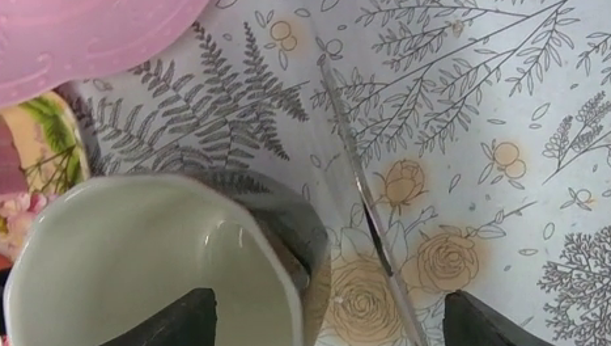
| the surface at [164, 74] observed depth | 0.261 m |
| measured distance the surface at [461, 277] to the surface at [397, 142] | 0.065 m |
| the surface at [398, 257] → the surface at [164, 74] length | 0.132 m |
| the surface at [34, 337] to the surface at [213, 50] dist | 0.146 m |
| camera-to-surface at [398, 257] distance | 0.247 m |
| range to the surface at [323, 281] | 0.250 m |
